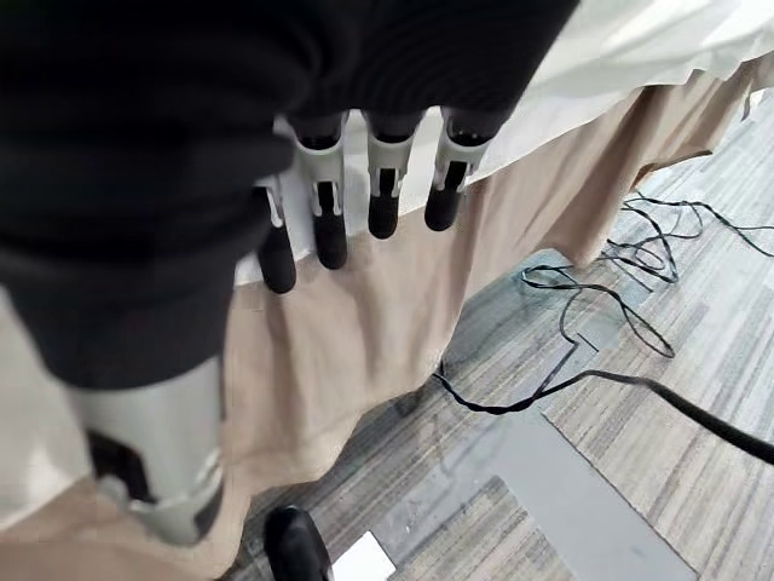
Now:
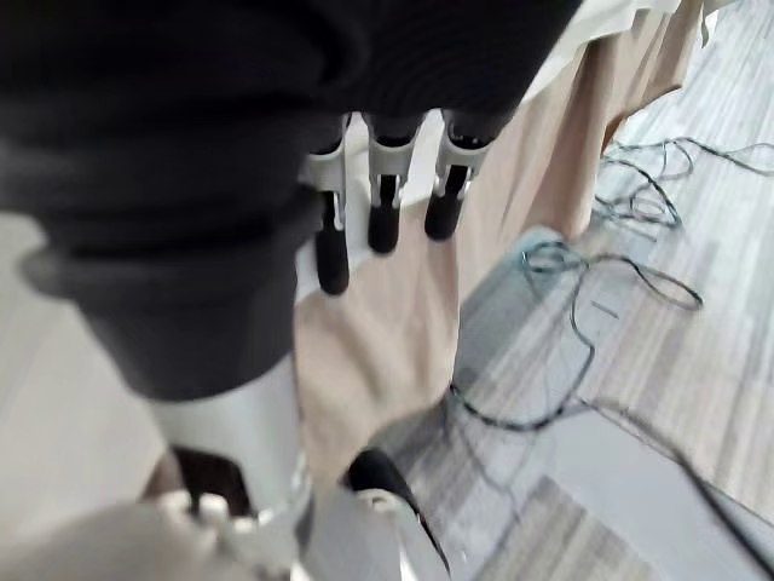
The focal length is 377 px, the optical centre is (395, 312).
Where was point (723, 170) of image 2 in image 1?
on the gripper
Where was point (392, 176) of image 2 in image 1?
on the gripper
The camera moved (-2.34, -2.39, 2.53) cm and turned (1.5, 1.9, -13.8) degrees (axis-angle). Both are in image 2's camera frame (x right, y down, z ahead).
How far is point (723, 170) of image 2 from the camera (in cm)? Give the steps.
Same point in image 1: it moves with the camera, so can't triangulate
Estimated depth ~ 4.5 cm
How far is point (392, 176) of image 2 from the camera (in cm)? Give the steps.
Same point in image 1: it moves with the camera, so can't triangulate
Estimated depth ~ 14.3 cm
